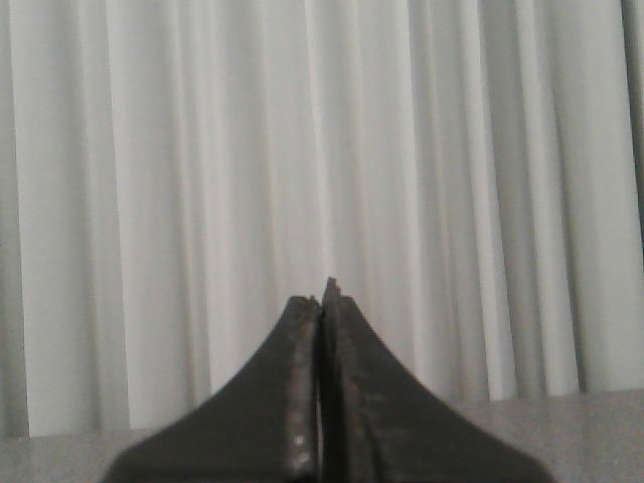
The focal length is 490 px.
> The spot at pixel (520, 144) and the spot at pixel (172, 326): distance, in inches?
Approximately 23.8 in.
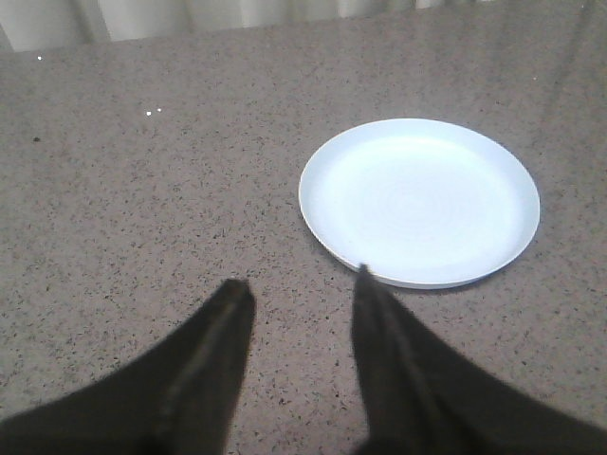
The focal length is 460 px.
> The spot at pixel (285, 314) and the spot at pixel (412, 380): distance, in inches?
Approximately 9.7 in.
